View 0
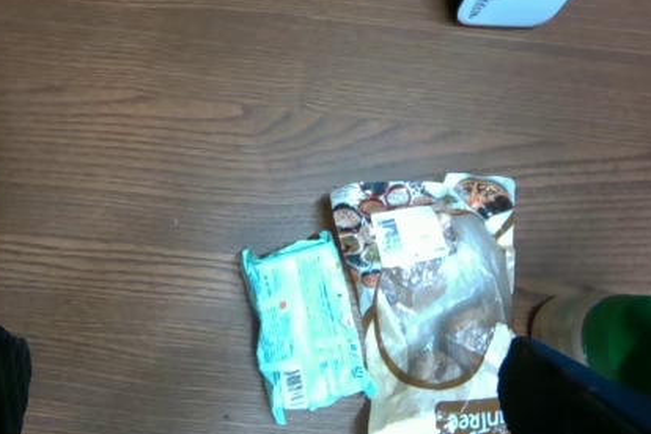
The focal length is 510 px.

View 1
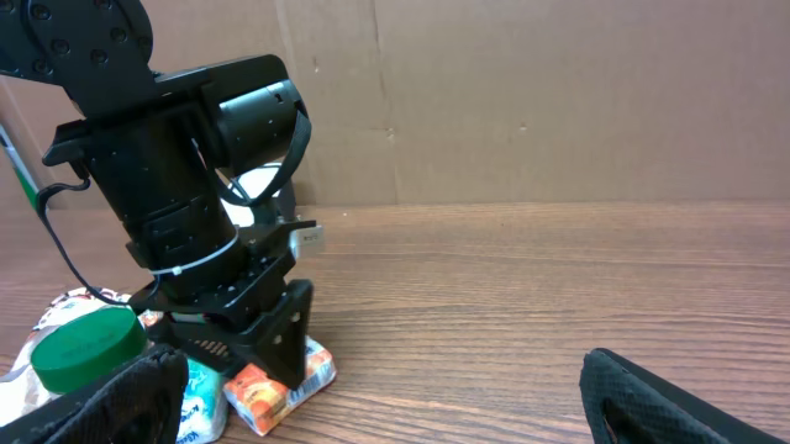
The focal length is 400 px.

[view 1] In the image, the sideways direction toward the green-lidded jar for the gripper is left.
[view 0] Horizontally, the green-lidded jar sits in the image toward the right.
